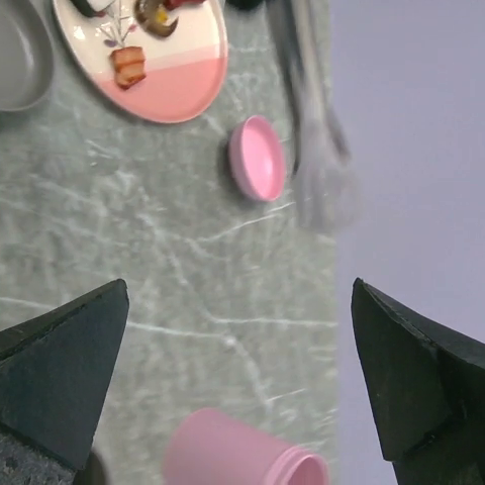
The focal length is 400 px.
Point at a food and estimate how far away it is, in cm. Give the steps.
Pixel: (127, 60)
Endpoints: (115, 71), (143, 64)
Size in pixels = √((143 - 115)² + (71 - 64)²) = 29 px
Physical size ≈ 3.0 cm
Distance = focal length · physical size / size in pixels = 400 · 3.0 / 29 = 41.4 cm
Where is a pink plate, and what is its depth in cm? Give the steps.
Pixel: (258, 164)
Endpoints: (248, 118), (265, 200)
Size in pixels = √((265 - 248)² + (200 - 118)²) = 84 px
Physical size ≈ 11.1 cm
Distance = focal length · physical size / size in pixels = 400 · 11.1 / 84 = 52.9 cm
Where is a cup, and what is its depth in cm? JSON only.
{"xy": [215, 449], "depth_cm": 42.4}
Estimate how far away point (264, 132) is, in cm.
55.2
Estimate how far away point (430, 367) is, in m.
0.082
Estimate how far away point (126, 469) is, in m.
0.418
